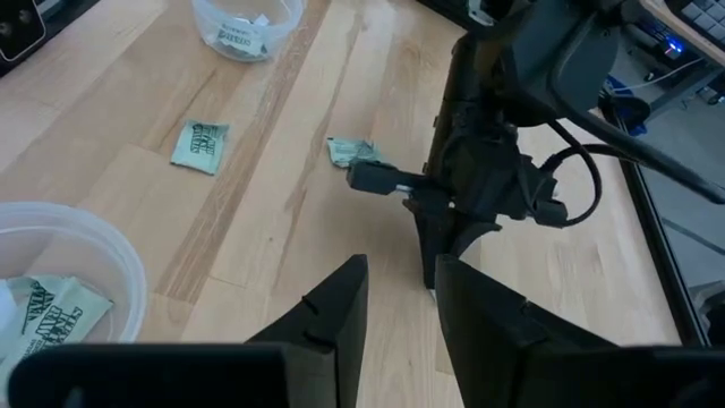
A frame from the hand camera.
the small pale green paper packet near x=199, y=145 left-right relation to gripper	Left.
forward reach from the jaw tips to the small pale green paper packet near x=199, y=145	0.200 meters.
